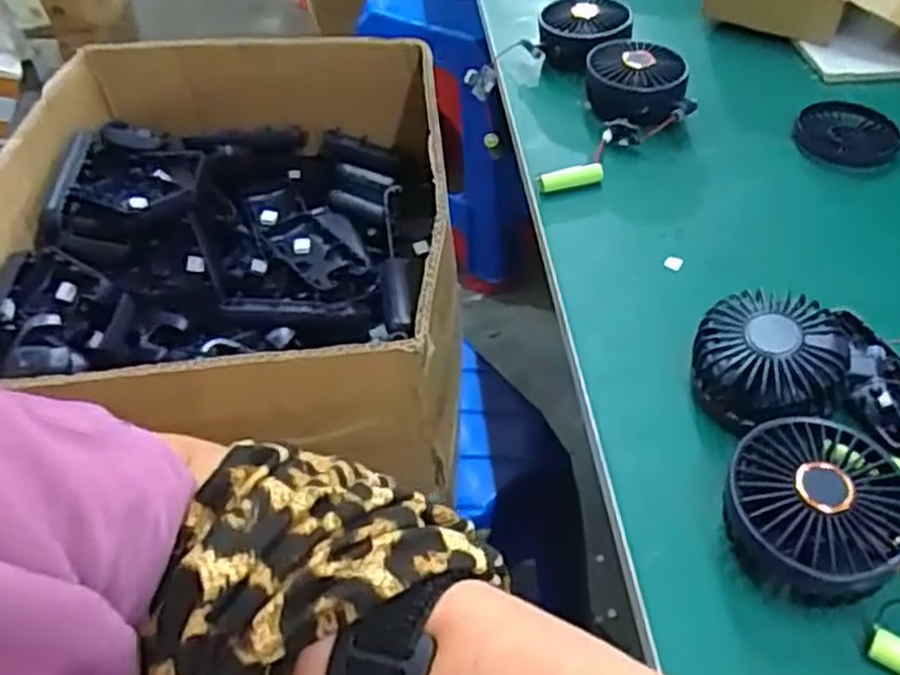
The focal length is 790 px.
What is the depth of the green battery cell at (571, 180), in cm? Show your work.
Opposite edges: (539, 185), (604, 172)
True size ≈ 5.1 cm
Size in pixels = sqrt((604 - 539)^2 + (185 - 172)^2) = 66 px
Depth = focal length * true size / size in pixels = 790 * 5.1 / 66 = 61.0 cm
